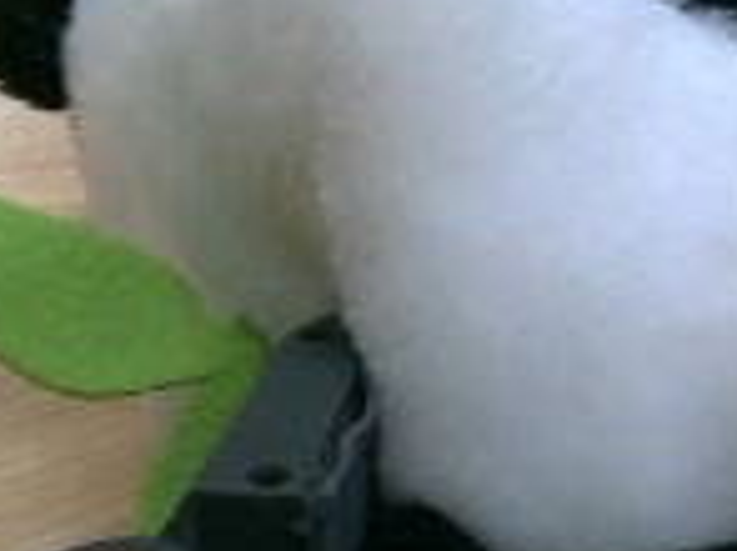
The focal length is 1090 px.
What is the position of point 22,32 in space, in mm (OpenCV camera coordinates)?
(-33, -23, 116)

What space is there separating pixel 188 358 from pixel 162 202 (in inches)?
0.61

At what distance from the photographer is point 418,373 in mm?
85

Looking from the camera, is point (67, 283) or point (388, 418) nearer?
point (388, 418)

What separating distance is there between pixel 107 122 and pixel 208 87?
1.7cm

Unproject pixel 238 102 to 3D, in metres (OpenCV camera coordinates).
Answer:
(-0.010, -0.014, 0.096)

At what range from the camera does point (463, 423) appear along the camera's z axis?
83mm

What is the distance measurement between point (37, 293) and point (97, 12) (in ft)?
0.095

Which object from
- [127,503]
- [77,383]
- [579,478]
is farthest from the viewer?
[127,503]

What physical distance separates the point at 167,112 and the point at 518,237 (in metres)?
0.041

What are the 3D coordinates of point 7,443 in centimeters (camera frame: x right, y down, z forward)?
(-4.7, 2.3, 15.1)

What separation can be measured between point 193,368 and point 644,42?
0.191 ft

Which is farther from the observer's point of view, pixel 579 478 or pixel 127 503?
pixel 127 503

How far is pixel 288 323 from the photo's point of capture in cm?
10.8

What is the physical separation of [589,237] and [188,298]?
0.053m

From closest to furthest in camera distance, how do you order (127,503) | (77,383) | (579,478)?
(579,478), (77,383), (127,503)

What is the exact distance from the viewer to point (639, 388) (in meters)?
0.077

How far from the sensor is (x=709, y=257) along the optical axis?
0.075 m

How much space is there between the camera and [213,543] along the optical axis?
0.074 meters

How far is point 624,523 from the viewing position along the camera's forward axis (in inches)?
3.14

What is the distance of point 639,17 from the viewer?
7.5cm

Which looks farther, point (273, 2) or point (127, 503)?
point (127, 503)

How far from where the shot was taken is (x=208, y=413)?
11.3cm
